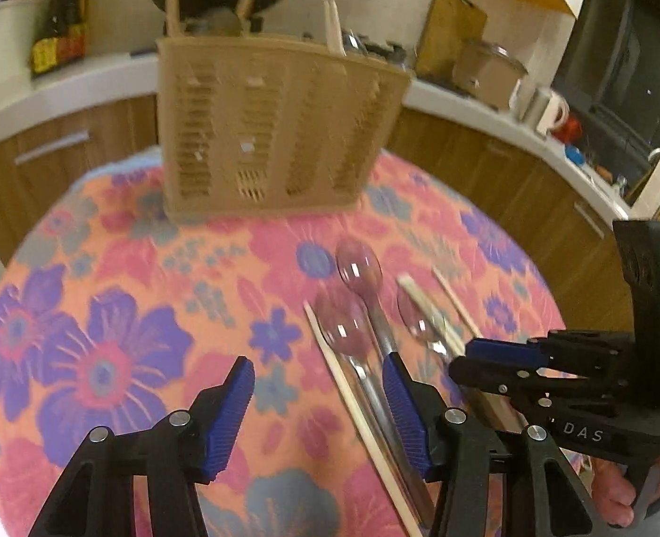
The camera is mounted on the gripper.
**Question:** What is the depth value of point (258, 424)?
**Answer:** 14 centimetres

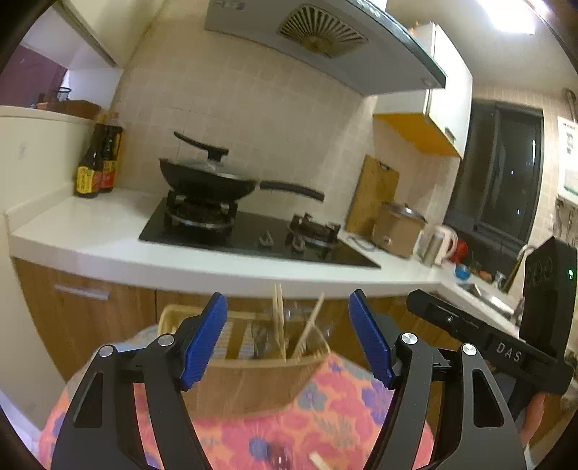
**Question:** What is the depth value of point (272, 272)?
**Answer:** 47 centimetres

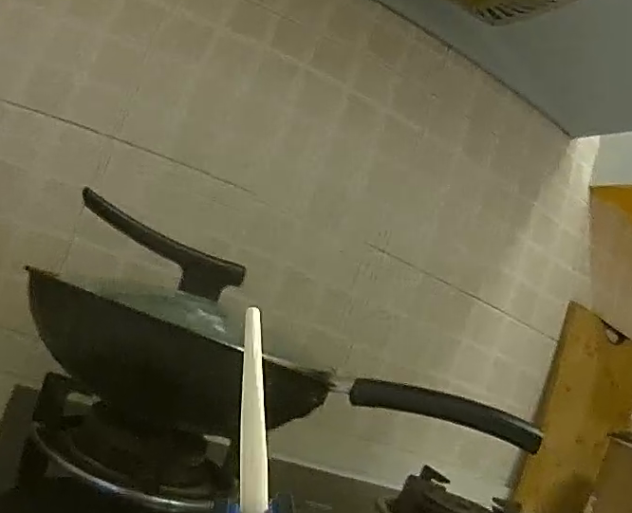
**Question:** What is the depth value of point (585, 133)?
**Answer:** 111 centimetres

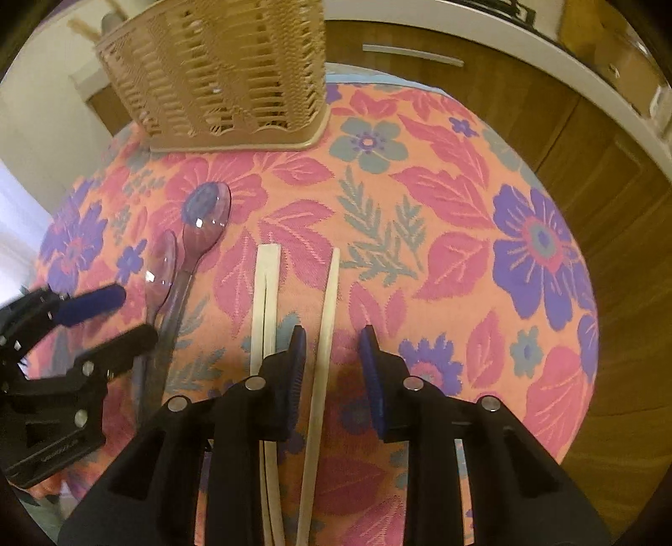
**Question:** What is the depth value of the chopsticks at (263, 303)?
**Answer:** 14 centimetres

